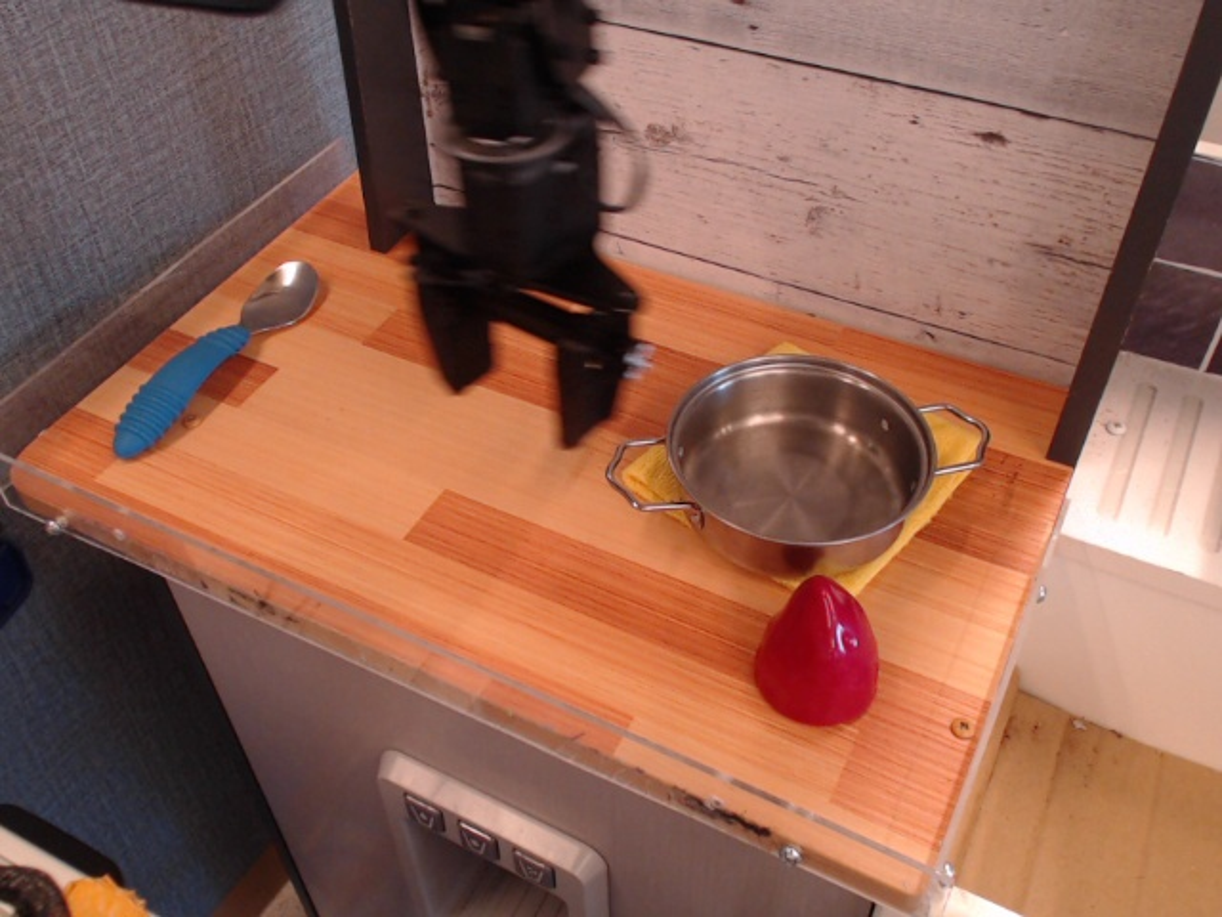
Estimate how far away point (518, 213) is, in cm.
36.8
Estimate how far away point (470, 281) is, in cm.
41.4
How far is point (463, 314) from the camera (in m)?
0.436
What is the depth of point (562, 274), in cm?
38.3
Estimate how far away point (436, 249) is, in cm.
41.7
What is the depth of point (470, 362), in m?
0.445
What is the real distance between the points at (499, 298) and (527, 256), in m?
0.033
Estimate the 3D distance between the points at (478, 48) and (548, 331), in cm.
9.8
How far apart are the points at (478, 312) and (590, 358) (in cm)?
7.3
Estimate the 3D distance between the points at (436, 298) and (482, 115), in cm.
8.0
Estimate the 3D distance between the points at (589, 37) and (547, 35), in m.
0.027
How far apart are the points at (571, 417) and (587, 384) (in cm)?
1.9
